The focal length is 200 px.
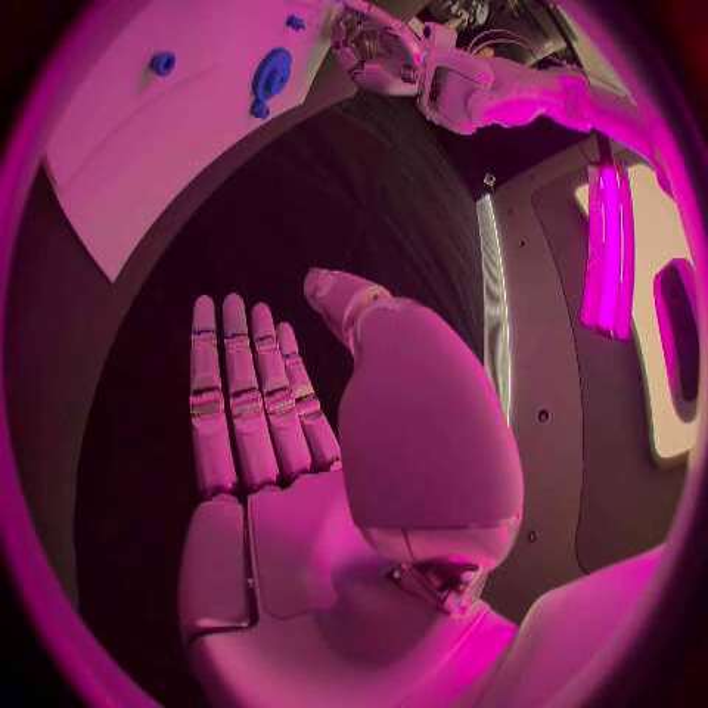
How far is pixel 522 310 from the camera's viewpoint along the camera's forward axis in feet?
5.057

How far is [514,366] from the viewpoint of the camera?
149.8 cm

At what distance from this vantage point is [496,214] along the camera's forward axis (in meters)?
2.073

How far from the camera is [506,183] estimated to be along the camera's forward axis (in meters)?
1.955
